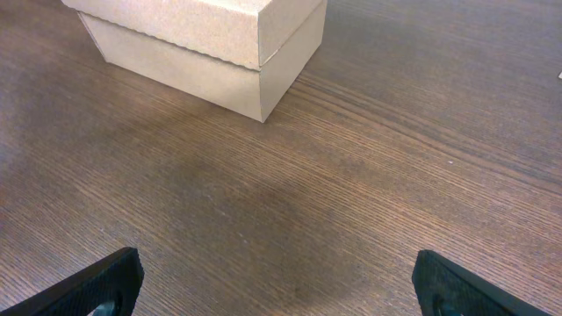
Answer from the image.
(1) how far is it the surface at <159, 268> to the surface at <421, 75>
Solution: 11.6 inches
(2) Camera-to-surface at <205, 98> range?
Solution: 10.5 inches
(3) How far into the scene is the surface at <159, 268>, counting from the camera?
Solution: 7.3 inches
